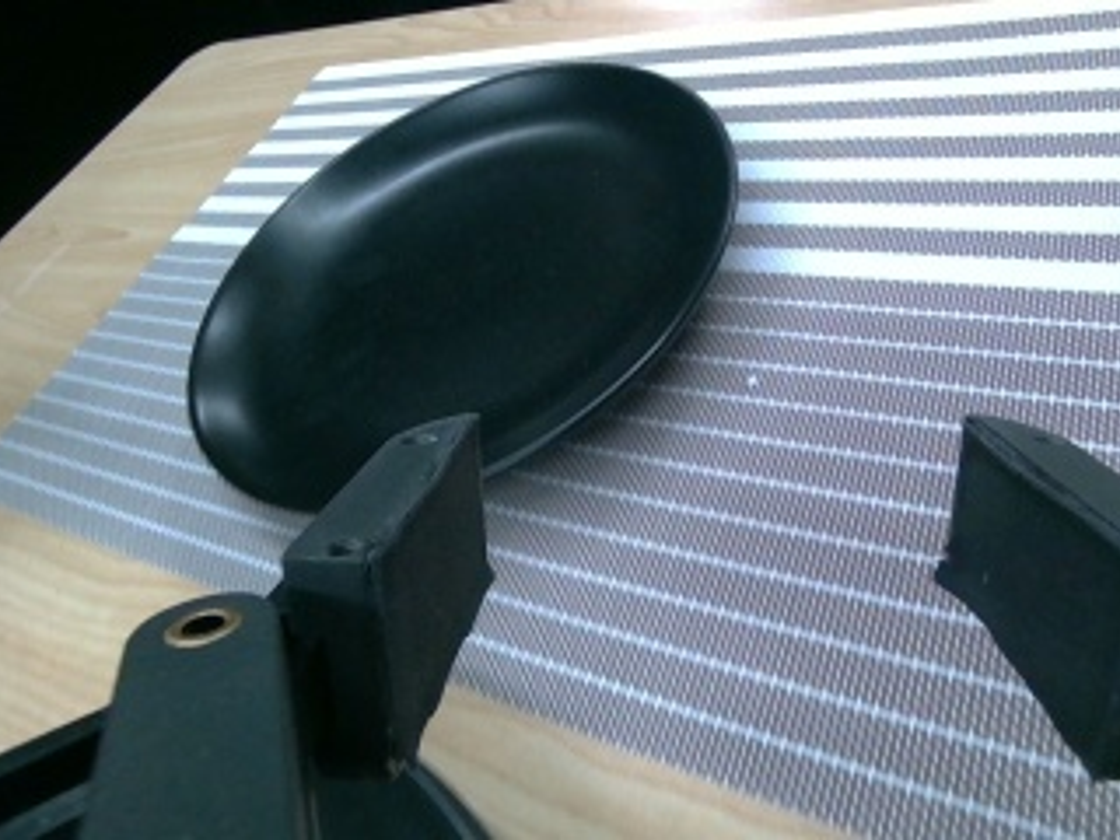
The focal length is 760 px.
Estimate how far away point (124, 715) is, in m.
0.06
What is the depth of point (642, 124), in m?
0.29
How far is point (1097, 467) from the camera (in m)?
0.08
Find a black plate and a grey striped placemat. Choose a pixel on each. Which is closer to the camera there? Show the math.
Black plate: pixel (467, 264), depth ≈ 29.4 cm
Grey striped placemat: pixel (967, 278), depth ≈ 22.6 cm
Comparison: 22.6 < 29.4
Closer: grey striped placemat
